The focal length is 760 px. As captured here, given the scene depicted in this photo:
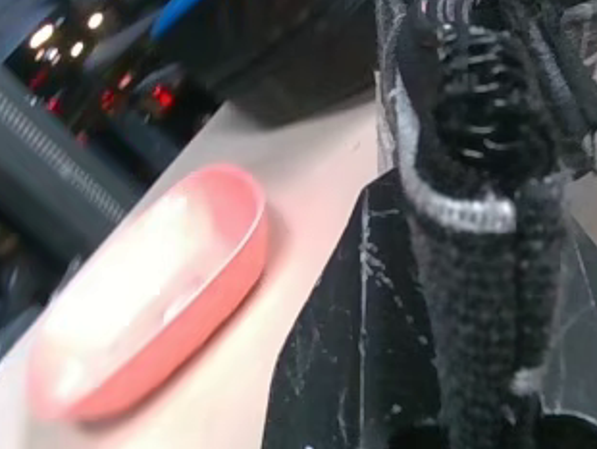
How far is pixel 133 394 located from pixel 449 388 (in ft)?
1.149

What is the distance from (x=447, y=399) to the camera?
0.061 m

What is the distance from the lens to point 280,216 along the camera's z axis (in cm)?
45.0

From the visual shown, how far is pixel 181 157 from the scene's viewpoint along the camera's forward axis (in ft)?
2.237

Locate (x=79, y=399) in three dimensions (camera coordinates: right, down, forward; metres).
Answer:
(-0.107, 0.086, 0.397)

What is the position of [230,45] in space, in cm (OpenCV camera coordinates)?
(-4.3, -11.4, 48.0)

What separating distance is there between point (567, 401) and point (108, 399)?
354 mm

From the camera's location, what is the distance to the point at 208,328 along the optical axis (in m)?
0.384

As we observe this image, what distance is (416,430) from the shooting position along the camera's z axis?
6.2 centimetres

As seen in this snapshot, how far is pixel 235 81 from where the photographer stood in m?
0.518

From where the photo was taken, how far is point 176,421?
370 mm

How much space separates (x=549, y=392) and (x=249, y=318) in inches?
13.00

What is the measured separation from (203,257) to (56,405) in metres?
0.106

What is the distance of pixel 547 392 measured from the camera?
0.062m

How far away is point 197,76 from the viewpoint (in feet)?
1.774

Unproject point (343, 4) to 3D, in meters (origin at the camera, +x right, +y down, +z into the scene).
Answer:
(0.025, -0.123, 0.415)

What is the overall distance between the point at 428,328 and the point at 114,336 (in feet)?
1.257
